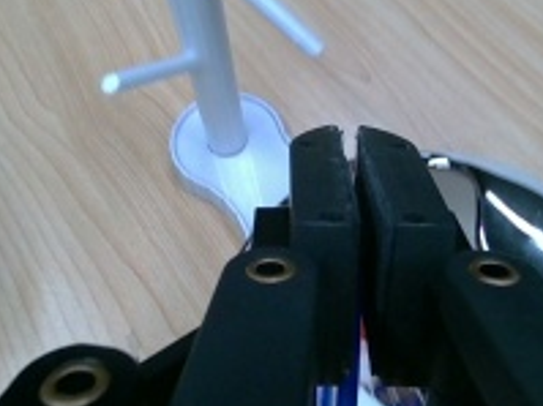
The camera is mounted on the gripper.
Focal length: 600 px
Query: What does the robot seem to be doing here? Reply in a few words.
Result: Possibly handling items near a rack
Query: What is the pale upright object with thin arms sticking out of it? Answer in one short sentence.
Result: It looks like a small stand or rack with pegs, such as a mug tree.
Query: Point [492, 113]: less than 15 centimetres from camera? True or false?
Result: False.
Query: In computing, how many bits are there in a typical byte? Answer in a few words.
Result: Eight bits
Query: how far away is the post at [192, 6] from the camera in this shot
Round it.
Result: 21 centimetres.
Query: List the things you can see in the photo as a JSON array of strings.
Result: ["black gripper", "pale stand with pegs", "wood-grain surface", "shiny dark object with a pale rim"]
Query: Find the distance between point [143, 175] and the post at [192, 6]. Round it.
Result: 12 centimetres.
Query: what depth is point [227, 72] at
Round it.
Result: 24 centimetres.
